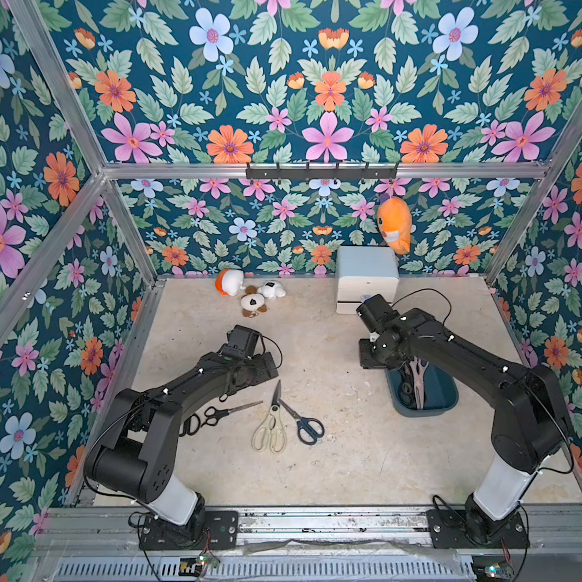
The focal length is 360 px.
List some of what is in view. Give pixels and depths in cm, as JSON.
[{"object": "blue handled scissors", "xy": [309, 429], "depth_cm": 89.2}, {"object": "cream kitchen scissors", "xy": [271, 435], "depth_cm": 87.8}, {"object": "metal front rail", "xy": [84, 543], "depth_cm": 74.0}, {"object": "black scissors pointing right", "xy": [211, 414], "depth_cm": 91.7}, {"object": "white brown plush dog", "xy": [252, 302], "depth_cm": 111.3}]
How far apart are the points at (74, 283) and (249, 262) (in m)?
0.524
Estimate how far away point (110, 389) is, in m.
1.023
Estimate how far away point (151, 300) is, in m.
1.200
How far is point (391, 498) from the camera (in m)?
0.795
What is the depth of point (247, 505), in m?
0.791
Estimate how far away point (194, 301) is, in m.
1.176
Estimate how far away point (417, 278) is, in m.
1.242
